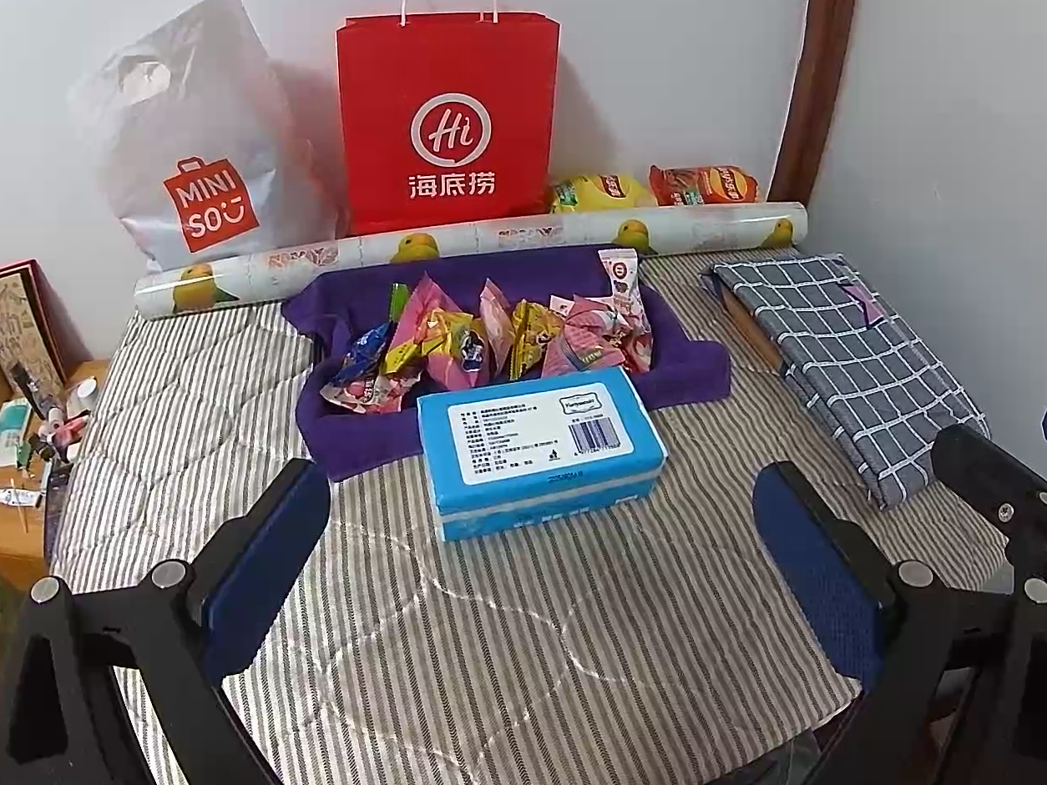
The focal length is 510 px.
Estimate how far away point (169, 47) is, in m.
0.306
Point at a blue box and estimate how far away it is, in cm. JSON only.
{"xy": [538, 449], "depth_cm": 32.3}
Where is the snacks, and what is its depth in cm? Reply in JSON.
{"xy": [500, 343], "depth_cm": 41.9}
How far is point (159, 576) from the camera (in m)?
0.060
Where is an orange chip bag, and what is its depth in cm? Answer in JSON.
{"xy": [705, 184], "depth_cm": 70.6}
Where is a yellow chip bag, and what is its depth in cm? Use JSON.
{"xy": [599, 193], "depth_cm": 64.9}
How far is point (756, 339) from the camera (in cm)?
51.0
